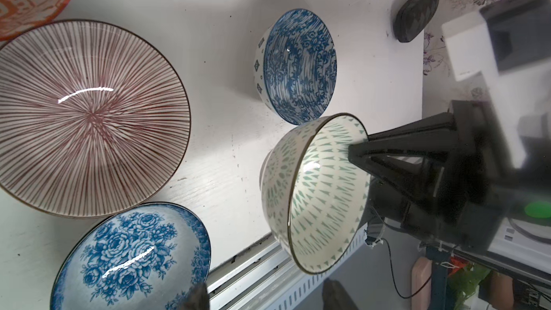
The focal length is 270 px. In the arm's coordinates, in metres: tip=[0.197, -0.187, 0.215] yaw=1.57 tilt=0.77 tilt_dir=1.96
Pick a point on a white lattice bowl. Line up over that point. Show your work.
White lattice bowl: pixel (315, 188)
Going straight down, the gripper lands at: (137, 182)
Gap right in the image: about 0.142 m
Gap up in the image: about -0.023 m
Image right, in the arm's axes = (cos(yaw), sin(yaw)) = (cos(1.57), sin(1.57)) = (0.001, 1.000)
Image up, in the arm's axes = (-sin(yaw), cos(yaw)) = (-1.000, 0.001)
Move = gap right * image right + gap up * image up = 0.142 * (0.001, 1.000) + (-0.023) * (-1.000, 0.001) = (0.023, 0.142) m
Goal = tip + move = (0.197, -0.187) + (0.023, 0.142) = (0.220, -0.045) m
Length of the move = sqrt(0.023^2 + 0.142^2) = 0.144 m
Lined up already (within 0.02 m)? 0.144 >= 0.02, so no
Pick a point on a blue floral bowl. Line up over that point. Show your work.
Blue floral bowl: pixel (297, 61)
Going straight down, the gripper lands at: (137, 182)
Gap right in the image: about 0.210 m
Gap up in the image: about 0.097 m
Image right, in the arm's axes = (cos(yaw), sin(yaw)) = (cos(1.57), sin(1.57)) = (0.001, 1.000)
Image up, in the arm's axes = (-sin(yaw), cos(yaw)) = (-1.000, 0.001)
Move = gap right * image right + gap up * image up = 0.210 * (0.001, 1.000) + 0.097 * (-1.000, 0.001) = (-0.097, 0.210) m
Goal = tip + move = (0.197, -0.187) + (-0.097, 0.210) = (0.100, 0.023) m
Length of the move = sqrt((-0.097)^2 + 0.210^2) = 0.231 m
Lined up already (within 0.02 m)? 0.231 >= 0.02, so no
